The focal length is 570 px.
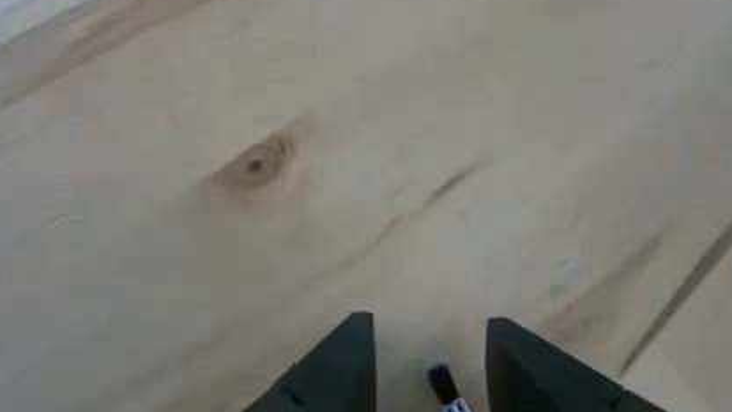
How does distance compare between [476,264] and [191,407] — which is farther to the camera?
[476,264]

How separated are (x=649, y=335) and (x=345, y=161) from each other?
78mm

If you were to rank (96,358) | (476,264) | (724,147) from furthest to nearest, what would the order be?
1. (724,147)
2. (476,264)
3. (96,358)

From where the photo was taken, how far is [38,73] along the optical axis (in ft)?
0.37

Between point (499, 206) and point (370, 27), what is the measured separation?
0.162 ft

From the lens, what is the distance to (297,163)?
118mm

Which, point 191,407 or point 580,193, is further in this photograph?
point 580,193

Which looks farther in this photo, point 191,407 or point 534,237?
point 534,237

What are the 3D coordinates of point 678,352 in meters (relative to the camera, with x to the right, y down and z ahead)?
(0.071, 0.033, 0.126)

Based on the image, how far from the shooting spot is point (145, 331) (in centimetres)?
10.2

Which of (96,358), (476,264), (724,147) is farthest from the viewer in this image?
(724,147)

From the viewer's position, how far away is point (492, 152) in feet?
0.42

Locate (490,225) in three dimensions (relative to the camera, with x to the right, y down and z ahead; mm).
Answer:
(27, 4, 124)

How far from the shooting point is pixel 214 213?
11.1cm

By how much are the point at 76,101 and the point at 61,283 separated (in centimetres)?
3.5

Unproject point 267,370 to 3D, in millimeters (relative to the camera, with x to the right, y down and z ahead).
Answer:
(-18, 30, 105)

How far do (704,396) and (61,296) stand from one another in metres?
0.14

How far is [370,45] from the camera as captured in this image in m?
0.13

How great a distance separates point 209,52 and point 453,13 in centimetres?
5.8

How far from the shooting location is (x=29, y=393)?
95mm

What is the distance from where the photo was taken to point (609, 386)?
74 millimetres

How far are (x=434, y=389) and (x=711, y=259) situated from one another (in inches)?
3.08

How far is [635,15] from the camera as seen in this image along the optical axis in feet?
0.50
